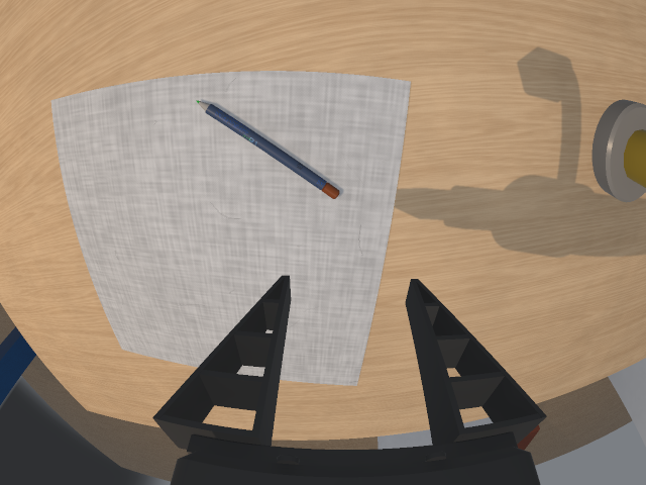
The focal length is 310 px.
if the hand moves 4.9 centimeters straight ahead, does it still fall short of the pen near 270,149 yes
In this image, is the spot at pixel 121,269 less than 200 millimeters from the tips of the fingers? no
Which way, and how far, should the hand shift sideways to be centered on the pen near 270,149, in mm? Estimate: 49 millimeters to the left.
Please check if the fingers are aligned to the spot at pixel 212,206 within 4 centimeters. no
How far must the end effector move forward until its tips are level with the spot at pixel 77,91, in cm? About 11.7 centimeters along the axis.
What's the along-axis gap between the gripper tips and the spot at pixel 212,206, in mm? 108 millimeters along the approach axis.
